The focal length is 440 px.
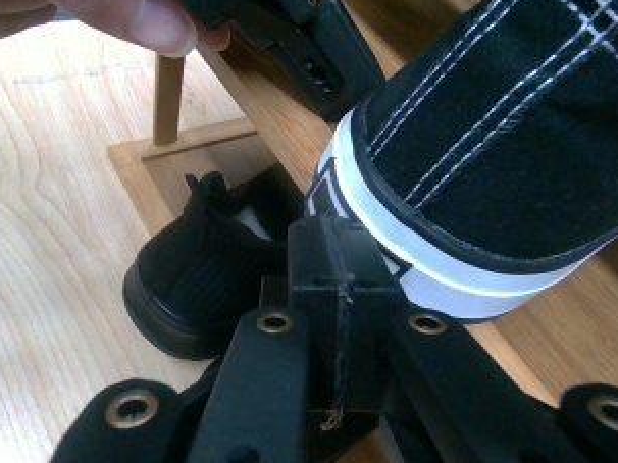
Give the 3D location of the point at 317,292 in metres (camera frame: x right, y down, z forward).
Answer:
(0.001, 0.011, 0.080)

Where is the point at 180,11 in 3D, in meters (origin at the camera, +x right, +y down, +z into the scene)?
(-0.040, -0.069, 0.135)

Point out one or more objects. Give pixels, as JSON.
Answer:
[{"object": "sneaker", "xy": [512, 133]}]

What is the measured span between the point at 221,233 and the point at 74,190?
0.187 m

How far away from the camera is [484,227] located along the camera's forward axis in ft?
0.381

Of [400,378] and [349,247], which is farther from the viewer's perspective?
[349,247]

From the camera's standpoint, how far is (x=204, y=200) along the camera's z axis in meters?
0.193

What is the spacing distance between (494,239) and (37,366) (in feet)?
0.852

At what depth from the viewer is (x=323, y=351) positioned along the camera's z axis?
82 mm

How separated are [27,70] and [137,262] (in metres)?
0.252

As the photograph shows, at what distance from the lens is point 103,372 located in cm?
26.1

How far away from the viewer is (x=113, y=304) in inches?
11.27

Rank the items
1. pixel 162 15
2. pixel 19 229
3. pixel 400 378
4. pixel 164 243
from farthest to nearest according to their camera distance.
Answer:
pixel 19 229 → pixel 164 243 → pixel 162 15 → pixel 400 378

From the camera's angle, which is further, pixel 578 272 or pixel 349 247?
pixel 578 272

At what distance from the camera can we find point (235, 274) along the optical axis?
0.727 feet

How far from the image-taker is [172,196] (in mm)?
342

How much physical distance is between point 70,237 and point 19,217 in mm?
38

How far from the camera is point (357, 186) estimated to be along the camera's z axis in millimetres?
109
